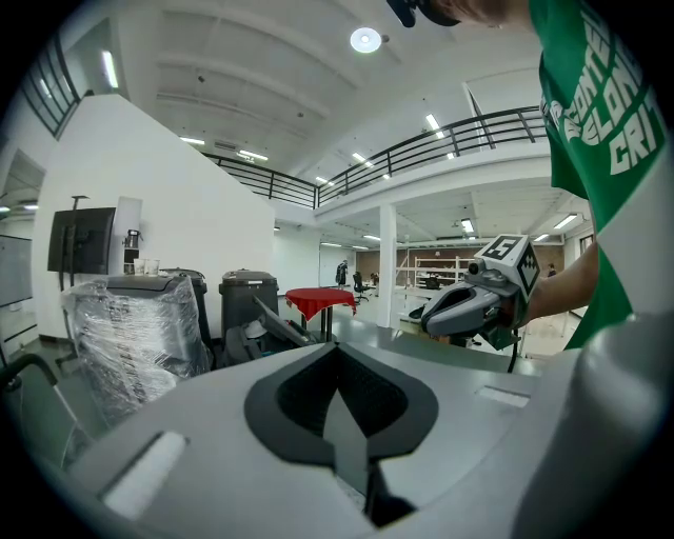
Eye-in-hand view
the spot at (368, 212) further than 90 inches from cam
Yes.
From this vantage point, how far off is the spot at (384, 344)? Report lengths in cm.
216.1 centimetres.
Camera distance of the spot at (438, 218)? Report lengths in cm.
382.8 centimetres.
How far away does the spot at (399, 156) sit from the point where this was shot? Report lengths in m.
2.841 metres.
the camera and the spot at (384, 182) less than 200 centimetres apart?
No.
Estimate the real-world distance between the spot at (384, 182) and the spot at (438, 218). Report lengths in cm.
229.4 centimetres.
